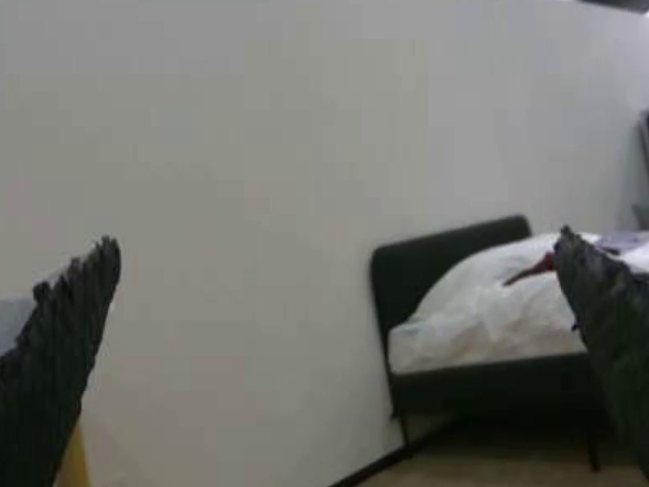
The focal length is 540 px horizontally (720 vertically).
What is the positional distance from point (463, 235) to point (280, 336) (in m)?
1.275

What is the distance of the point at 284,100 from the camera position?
2.577 m

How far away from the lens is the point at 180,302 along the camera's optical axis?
2104mm

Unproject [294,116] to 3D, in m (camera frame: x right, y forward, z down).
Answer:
(-0.146, 2.593, -0.460)

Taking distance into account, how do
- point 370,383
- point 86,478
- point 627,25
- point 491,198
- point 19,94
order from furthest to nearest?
point 627,25, point 491,198, point 370,383, point 19,94, point 86,478

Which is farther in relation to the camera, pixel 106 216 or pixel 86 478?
pixel 106 216

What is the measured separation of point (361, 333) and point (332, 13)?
1.271 meters

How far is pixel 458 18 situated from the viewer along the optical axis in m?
3.478

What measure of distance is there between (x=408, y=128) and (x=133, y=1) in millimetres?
1527

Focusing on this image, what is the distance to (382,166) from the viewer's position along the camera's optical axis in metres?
2.862

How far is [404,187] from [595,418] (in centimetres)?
134.3

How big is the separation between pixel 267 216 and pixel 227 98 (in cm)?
43.4

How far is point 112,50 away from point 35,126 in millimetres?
397

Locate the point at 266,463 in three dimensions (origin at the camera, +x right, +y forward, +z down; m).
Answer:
(-0.243, 2.191, 0.681)

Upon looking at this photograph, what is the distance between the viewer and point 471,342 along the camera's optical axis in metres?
2.210

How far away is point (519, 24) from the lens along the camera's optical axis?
3.862 meters

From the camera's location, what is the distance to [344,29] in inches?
113.43

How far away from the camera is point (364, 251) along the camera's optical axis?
268.2 centimetres

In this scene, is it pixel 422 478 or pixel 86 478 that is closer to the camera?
pixel 86 478

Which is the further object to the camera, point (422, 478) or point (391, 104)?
point (391, 104)

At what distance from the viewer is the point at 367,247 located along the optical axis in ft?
8.863

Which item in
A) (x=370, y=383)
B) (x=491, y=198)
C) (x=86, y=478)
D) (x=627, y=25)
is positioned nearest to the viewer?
(x=86, y=478)

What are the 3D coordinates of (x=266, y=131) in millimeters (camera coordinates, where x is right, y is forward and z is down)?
(-273, 2484, -389)
